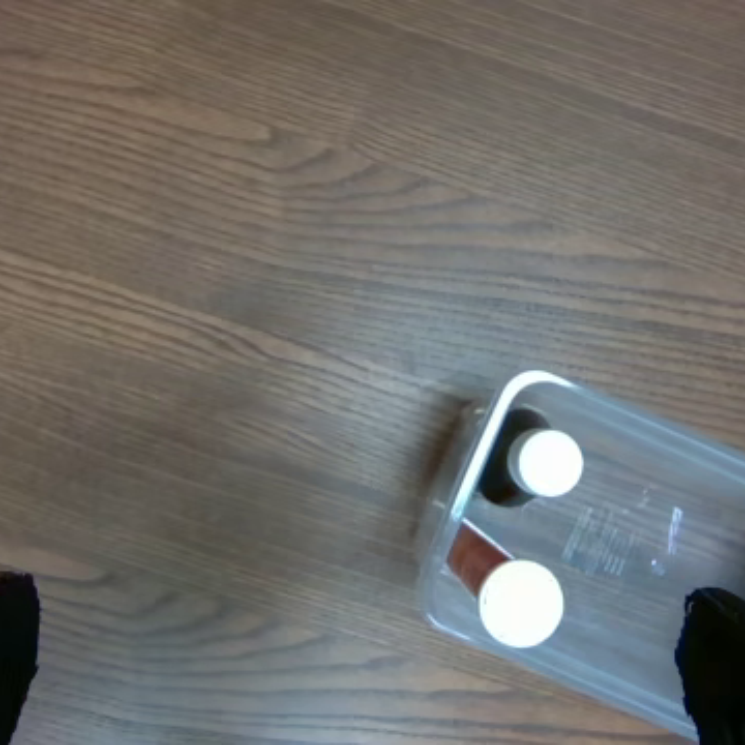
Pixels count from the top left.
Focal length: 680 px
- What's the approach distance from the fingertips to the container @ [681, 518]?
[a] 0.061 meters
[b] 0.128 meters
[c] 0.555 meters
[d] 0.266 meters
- d
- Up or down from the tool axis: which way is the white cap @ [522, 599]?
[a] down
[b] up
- a
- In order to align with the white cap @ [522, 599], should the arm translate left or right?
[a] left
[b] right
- b
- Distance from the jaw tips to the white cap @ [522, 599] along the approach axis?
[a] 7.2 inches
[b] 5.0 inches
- b
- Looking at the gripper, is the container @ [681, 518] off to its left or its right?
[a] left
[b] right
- b
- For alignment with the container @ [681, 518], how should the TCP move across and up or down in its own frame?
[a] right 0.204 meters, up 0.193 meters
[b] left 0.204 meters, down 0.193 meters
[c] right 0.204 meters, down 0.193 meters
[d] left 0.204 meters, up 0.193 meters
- c
